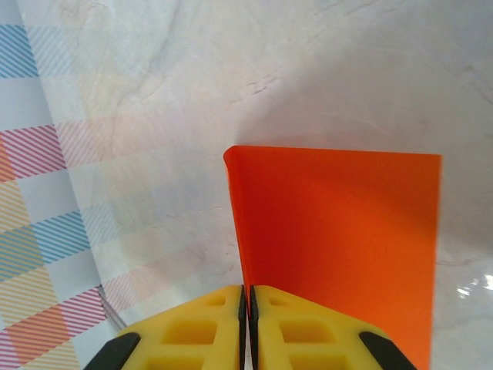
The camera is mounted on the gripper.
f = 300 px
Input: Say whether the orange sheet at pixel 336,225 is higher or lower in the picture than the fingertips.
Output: The orange sheet at pixel 336,225 is higher in the picture.
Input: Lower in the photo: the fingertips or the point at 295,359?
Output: The point at 295,359 is lower in the photo.
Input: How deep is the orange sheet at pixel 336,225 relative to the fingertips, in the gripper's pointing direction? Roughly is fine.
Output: Along the gripper's pointing direction, the orange sheet at pixel 336,225 lies ahead of the fingertips by 4 cm.
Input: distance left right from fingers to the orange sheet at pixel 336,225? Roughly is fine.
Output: The side offset from the fingertips to the orange sheet at pixel 336,225 works out to 4 cm right.
